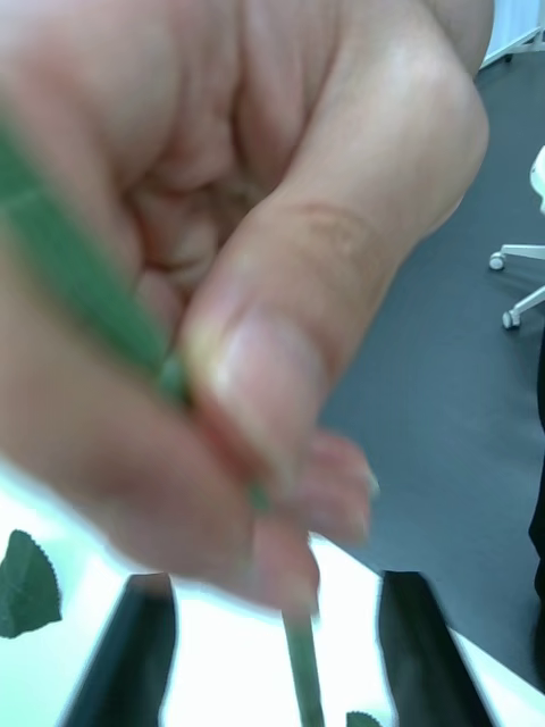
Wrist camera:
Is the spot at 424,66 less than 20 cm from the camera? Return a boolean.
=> true
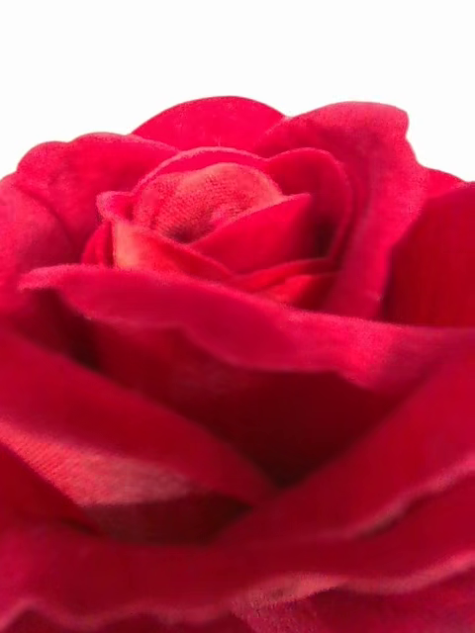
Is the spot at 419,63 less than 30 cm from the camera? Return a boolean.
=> true
